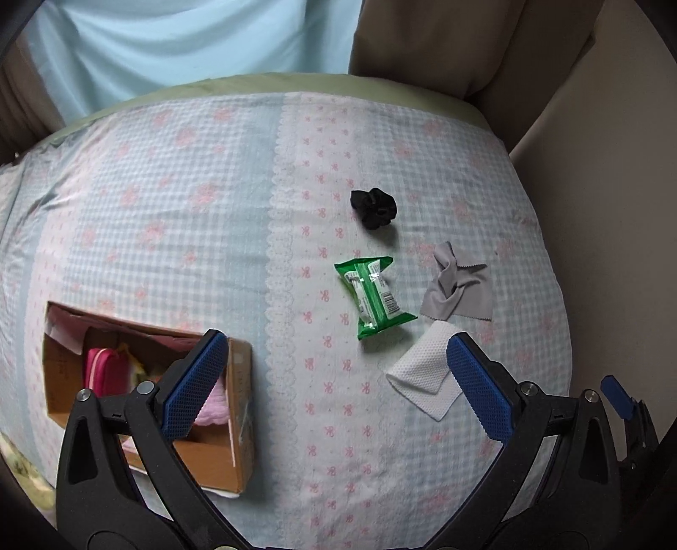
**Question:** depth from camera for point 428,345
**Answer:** about 0.306 m

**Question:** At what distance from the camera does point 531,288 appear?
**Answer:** about 0.377 m

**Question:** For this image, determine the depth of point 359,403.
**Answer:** about 0.295 m

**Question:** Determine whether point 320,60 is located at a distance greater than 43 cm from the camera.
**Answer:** yep

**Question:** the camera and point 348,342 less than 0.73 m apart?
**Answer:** yep

